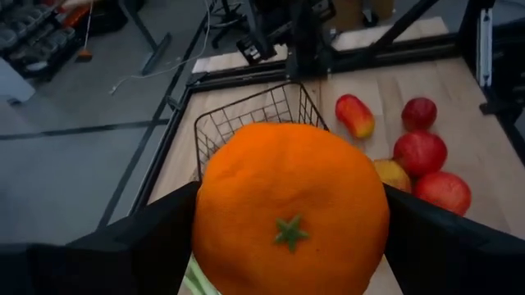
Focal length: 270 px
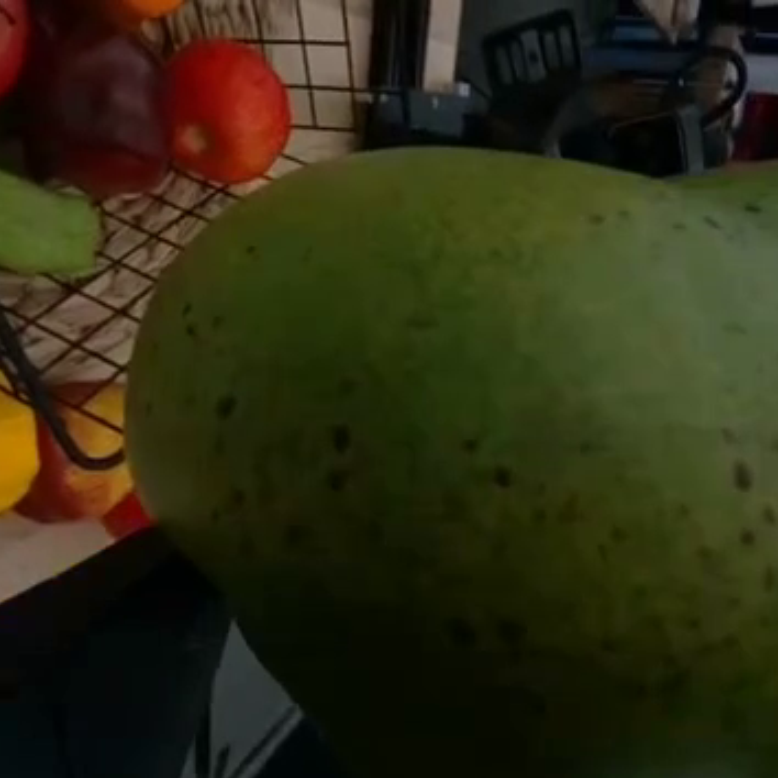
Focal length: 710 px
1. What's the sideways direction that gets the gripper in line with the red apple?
left
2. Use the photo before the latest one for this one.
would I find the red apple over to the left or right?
right
